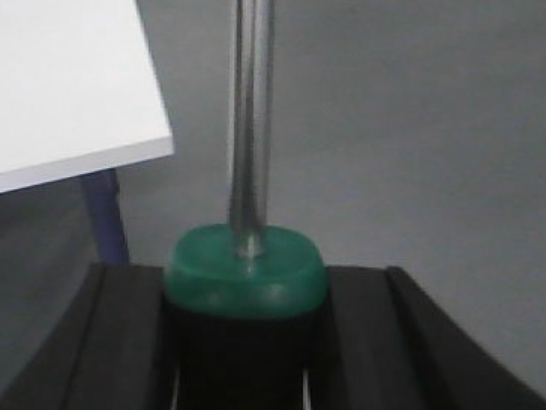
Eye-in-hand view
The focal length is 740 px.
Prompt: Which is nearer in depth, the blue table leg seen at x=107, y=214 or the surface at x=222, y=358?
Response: surface at x=222, y=358

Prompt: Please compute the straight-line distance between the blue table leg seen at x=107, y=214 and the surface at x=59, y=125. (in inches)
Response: 12.0

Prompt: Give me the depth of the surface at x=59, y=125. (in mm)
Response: 561

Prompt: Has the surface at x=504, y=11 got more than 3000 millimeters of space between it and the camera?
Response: nope

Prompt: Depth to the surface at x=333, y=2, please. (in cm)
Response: 189.2

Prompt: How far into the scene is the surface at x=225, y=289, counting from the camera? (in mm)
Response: 107

